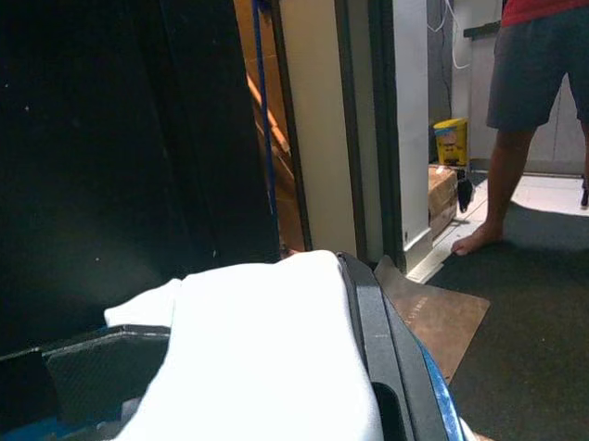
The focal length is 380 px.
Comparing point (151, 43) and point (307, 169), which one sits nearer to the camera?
point (151, 43)

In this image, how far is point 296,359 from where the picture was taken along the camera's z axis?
0.067 m

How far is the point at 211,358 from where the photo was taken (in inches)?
2.75

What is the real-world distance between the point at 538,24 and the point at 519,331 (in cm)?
81.1

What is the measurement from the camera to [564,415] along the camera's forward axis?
735mm

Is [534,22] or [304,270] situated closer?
[304,270]

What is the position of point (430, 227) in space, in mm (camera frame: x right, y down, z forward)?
(501, 25, 1384)

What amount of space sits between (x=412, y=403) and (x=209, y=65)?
40.8 centimetres

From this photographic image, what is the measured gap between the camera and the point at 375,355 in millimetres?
72

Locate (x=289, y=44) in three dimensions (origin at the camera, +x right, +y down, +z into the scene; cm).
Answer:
(-1.3, -51.0, 108.5)

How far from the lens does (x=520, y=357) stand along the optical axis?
0.870 metres

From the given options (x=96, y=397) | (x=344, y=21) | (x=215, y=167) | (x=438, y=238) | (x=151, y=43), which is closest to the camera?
(x=96, y=397)

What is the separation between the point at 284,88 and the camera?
3.760 feet

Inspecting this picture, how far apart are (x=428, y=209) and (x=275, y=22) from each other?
2.610 ft

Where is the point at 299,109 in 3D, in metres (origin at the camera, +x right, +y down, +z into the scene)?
(0.014, -0.336, 1.139)

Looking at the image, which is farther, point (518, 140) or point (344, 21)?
point (518, 140)

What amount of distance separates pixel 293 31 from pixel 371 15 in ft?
0.713

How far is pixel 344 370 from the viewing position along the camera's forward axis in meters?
0.063

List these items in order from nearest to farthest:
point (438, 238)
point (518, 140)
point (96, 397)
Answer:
1. point (96, 397)
2. point (518, 140)
3. point (438, 238)

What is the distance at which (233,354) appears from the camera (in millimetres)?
70

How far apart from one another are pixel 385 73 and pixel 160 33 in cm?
82.0

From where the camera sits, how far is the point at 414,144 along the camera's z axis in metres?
1.188

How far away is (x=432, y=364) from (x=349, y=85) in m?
0.971
